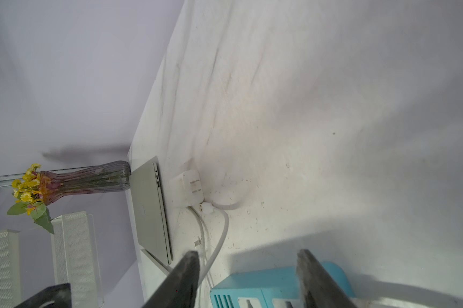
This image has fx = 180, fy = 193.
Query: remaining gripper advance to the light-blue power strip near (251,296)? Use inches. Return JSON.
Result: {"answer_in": 1.1}
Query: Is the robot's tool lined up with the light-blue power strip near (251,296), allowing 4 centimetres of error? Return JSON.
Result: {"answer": false}
